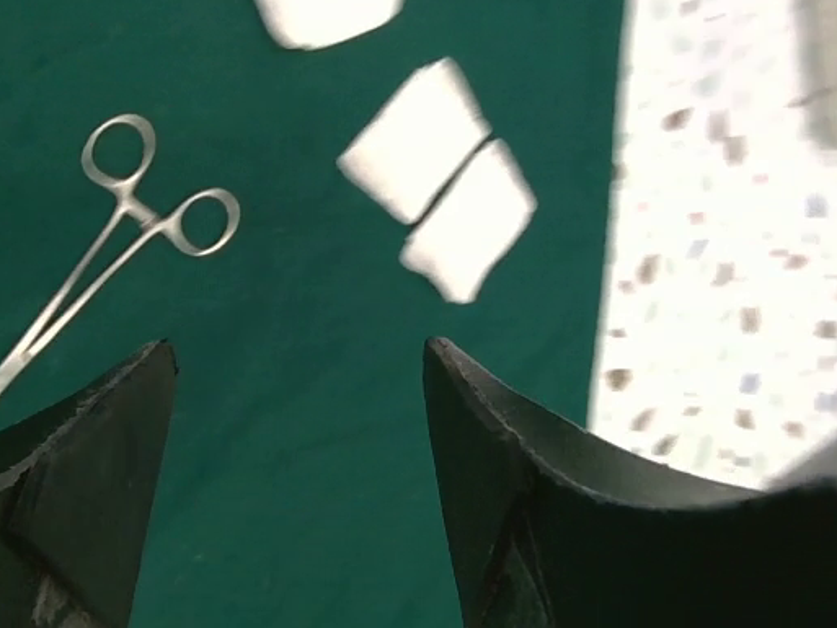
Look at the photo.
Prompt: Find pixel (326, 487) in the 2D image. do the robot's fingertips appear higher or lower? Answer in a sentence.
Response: The robot's fingertips are higher in the 2D image.

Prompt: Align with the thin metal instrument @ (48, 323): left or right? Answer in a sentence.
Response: Relative to the gripper, the thin metal instrument @ (48, 323) is on the left.

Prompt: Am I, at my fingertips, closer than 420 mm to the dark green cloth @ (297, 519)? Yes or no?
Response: yes

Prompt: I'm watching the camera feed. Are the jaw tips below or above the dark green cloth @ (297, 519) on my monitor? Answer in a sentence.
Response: In the picture, the jaw tips are above the dark green cloth @ (297, 519).

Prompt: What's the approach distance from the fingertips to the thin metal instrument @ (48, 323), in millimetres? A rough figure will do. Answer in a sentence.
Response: The along-axis distance from the fingertips to the thin metal instrument @ (48, 323) works out to 59 mm.

